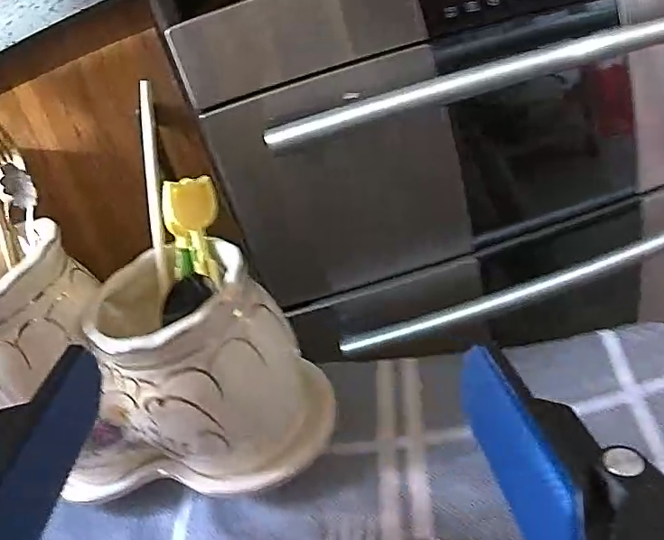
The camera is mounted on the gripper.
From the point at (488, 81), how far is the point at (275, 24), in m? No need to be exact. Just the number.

0.17

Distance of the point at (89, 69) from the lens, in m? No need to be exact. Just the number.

0.41

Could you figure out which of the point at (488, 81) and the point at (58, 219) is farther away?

point at (58, 219)

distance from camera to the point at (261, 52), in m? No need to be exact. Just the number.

0.42

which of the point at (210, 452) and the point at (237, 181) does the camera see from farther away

point at (237, 181)

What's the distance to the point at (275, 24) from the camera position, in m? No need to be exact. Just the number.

0.41

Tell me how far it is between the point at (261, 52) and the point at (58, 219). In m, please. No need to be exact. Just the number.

0.25

